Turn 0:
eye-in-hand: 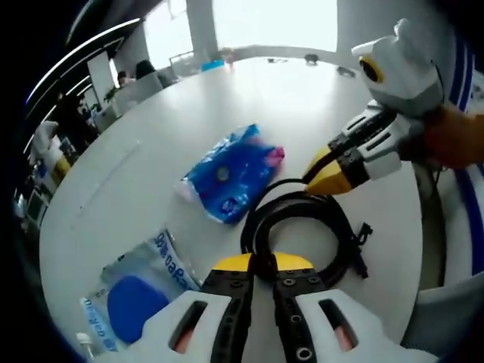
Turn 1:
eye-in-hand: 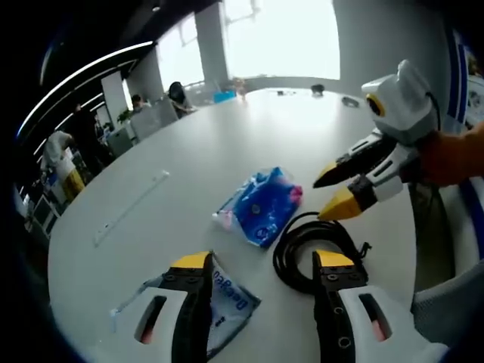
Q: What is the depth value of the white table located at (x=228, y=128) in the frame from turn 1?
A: 0.592 meters
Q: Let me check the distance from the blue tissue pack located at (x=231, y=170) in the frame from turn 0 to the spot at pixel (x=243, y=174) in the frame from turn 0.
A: 0.016 meters
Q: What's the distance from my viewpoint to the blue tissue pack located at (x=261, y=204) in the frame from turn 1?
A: 0.254 meters
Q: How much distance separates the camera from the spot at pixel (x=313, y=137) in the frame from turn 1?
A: 0.458 meters
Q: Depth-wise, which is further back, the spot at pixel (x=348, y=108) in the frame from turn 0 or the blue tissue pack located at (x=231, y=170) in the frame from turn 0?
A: the spot at pixel (x=348, y=108) in the frame from turn 0
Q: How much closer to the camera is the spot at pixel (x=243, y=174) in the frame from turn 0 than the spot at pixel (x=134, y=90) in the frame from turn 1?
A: 3.454 meters
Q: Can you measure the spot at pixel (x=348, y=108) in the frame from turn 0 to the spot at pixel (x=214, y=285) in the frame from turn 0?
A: 0.471 meters
